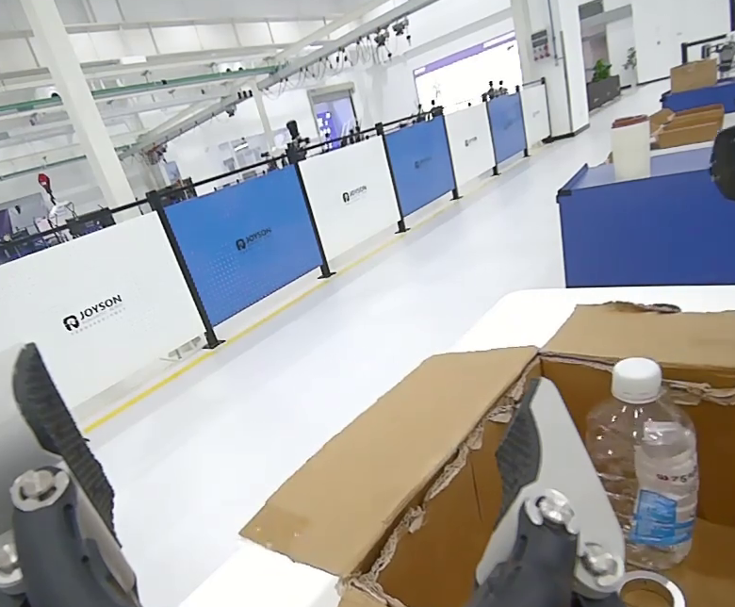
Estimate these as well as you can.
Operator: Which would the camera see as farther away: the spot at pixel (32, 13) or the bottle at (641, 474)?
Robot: Farther: the spot at pixel (32, 13)
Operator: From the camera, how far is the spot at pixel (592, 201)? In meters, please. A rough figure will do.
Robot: The camera is 1.21 m from the spot at pixel (592, 201).
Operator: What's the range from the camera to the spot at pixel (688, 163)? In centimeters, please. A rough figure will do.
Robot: Roughly 121 cm.
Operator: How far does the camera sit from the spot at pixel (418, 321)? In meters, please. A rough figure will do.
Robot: Roughly 2.75 m.
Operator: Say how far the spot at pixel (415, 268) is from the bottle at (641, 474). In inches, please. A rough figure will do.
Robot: I get 136 in.
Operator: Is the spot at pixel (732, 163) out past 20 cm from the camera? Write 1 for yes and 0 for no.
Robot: 1
